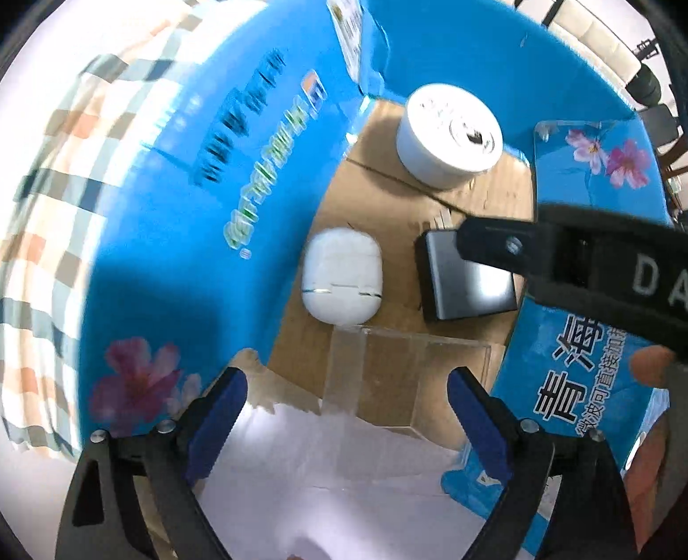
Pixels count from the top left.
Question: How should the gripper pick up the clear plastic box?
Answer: Grip it gently by opposite sides, since thin plastic could bend or crack if squeezed hard.

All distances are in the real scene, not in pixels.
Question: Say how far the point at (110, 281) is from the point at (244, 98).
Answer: Estimated: 8.2 centimetres.

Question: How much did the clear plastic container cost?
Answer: The photo can't show what it cost.

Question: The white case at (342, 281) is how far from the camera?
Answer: Looks like 14.0 centimetres.

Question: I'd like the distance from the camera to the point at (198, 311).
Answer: 10.1 centimetres from the camera.

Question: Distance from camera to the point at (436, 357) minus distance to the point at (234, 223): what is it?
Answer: Approximately 5.2 centimetres.

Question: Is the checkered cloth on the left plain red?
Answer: No, it's white with green and orange checks.

